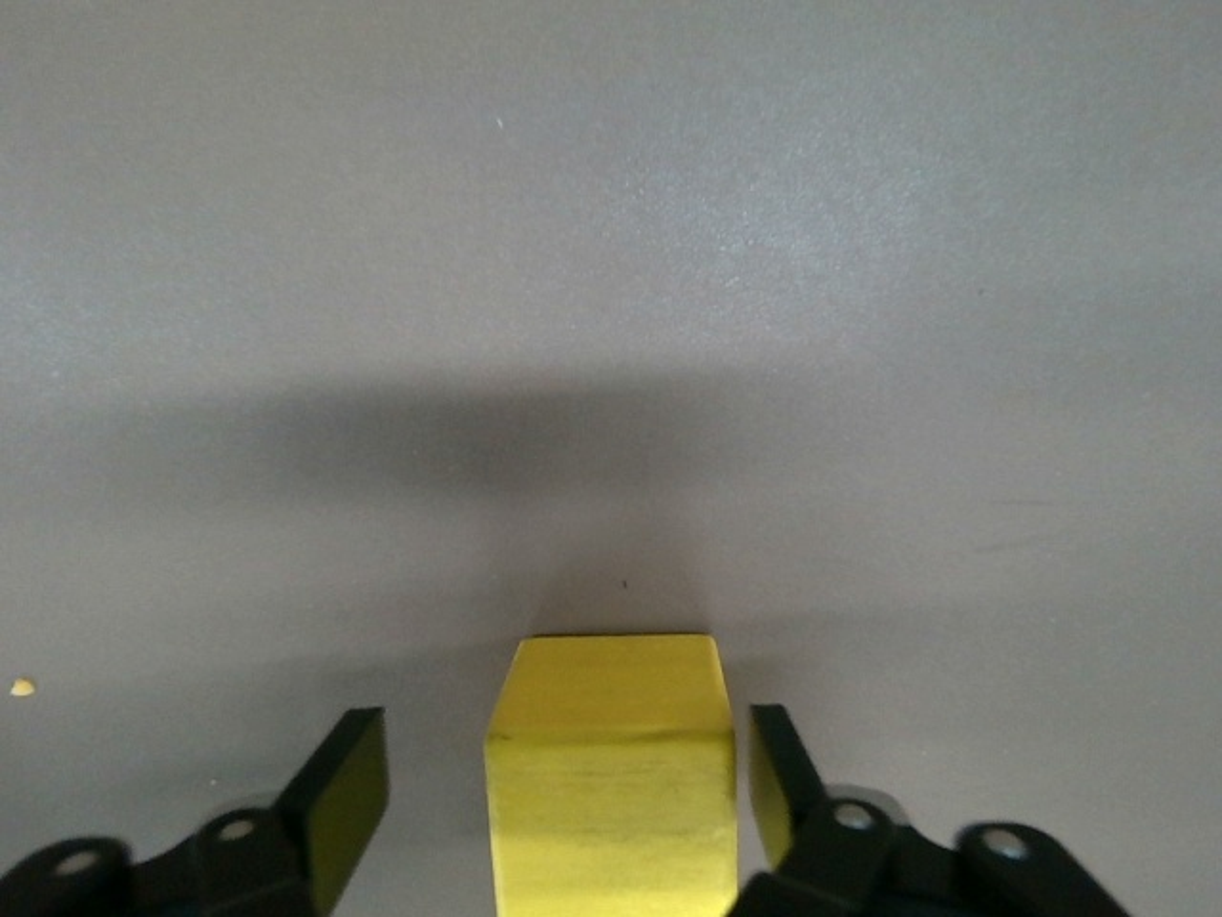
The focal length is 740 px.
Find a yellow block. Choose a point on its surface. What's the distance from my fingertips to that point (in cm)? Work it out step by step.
Where the fingertips would meet: at (567, 730), depth ≈ 16.4 cm
Yellow block: at (608, 749), depth ≈ 14.0 cm
Ahead = object depth - fingertip depth = 14.0 - 16.4 = -2.4 cm
Right of the fingertips ≈ 0.9 cm
Down from the fingertips ≈ -0.5 cm
Straight-line distance = √(ahead² + right² + down²) = √((-2.4)² + 0.9² + (-0.5)²) = 2.6 cm
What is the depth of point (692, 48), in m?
0.160
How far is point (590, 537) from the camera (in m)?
0.182
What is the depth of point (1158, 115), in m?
0.158
